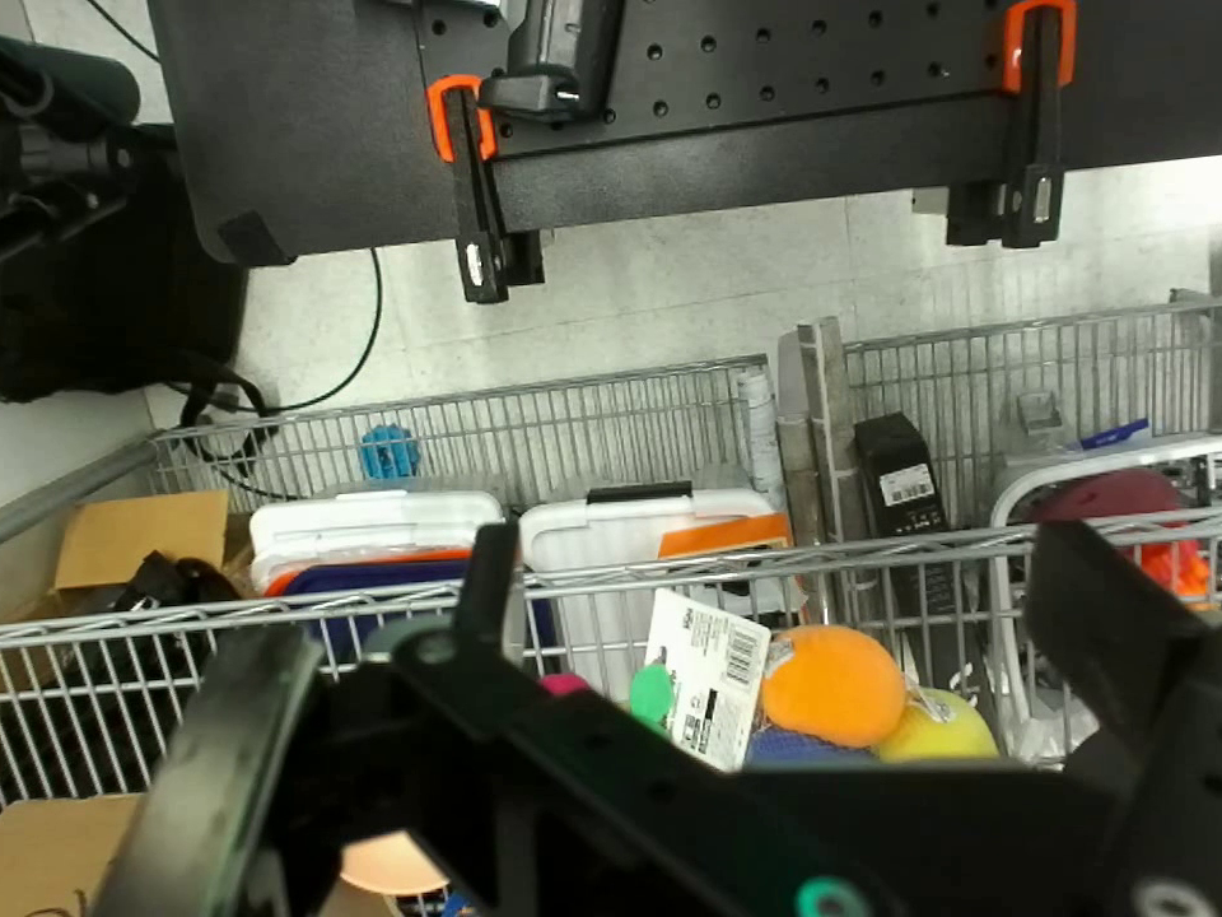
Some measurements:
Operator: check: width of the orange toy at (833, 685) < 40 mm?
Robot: No.
